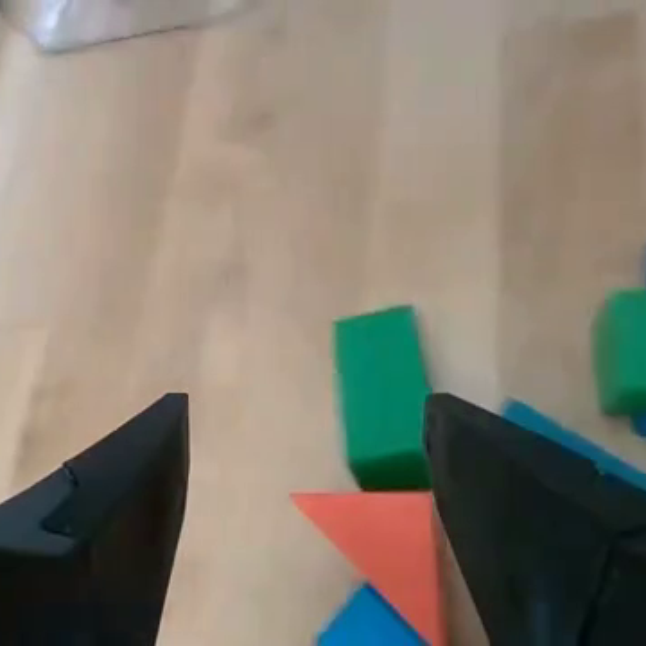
Input: Please say whether the green block @ (377,395) lies to the right of the robot's hand.
Output: yes
Input: Tell me the distance from the viewpoint to the red block @ (379,528).
Output: 16 cm
Input: How far in front of the tool tip does the green block @ (377,395) sit along the tool axis, ignoring sideways offset?
Output: 7 cm
Input: Is the gripper pointing at the red block @ (379,528) tightly enough, meaning within 4 cm?
Output: no
